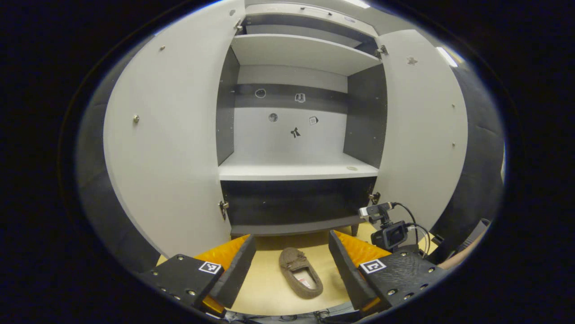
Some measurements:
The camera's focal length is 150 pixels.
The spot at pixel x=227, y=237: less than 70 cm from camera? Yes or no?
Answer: yes
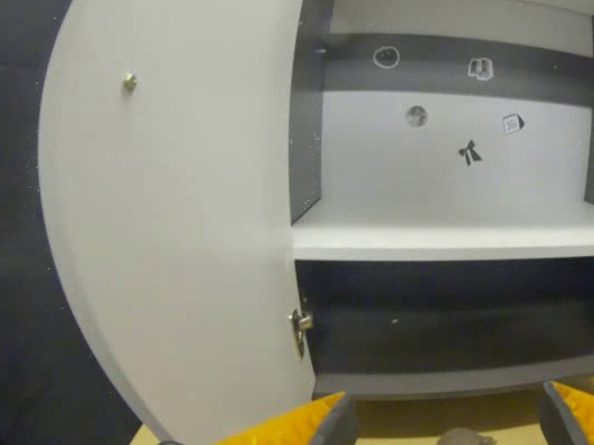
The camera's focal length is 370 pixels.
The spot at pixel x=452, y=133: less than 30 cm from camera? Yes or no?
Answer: no
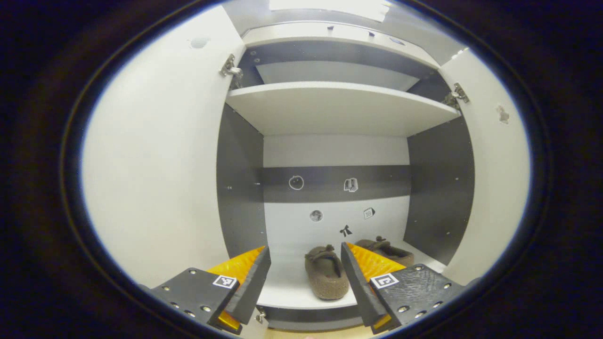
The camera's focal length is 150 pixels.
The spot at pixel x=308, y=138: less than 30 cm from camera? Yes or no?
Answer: no
